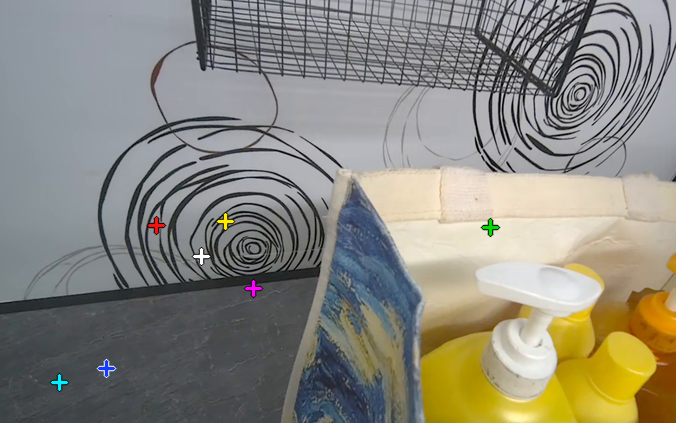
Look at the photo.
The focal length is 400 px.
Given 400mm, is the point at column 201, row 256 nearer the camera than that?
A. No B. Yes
A.
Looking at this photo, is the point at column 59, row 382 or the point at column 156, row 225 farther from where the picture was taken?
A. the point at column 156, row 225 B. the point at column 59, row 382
A.
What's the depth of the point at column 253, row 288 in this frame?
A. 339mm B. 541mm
B.
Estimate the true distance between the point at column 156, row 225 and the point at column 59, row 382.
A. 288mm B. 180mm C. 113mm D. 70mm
B.
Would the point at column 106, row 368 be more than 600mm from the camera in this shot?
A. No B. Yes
A.
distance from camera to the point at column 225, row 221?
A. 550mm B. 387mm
A.
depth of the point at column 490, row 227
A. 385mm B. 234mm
B.
